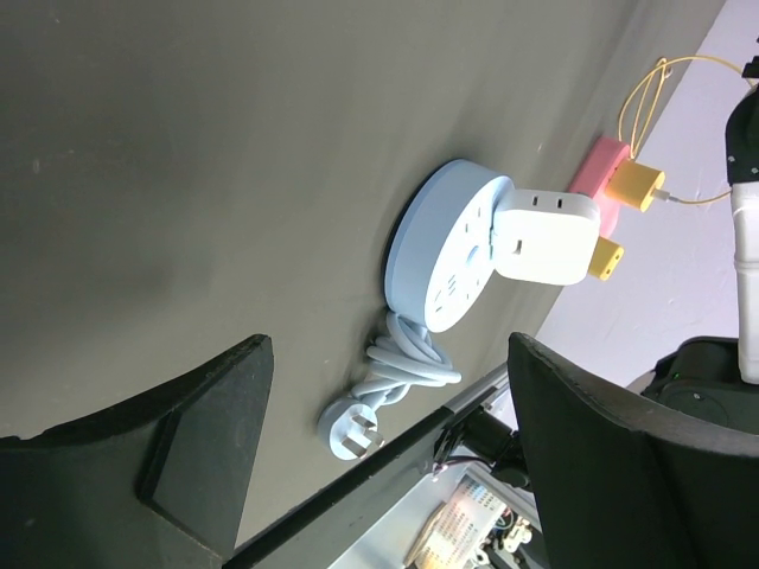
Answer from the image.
Suppose I rotate this shot 90° counterclockwise to make it portrait. Will the pink socket block at [607, 153] sit higher or lower in the frame than the plug at [346, 427]?
(a) higher
(b) lower
a
If motion from the pink socket block at [607, 153]'s position to the plug at [346, 427]'s position continued one more equal step, would it end up to the right or left of the plug at [346, 427]?
(a) left
(b) right
a
In a re-render with exponential distance fog, which would show stronger contrast, the pink socket block at [607, 153] or the plug at [346, 427]?
(a) the pink socket block
(b) the plug
b
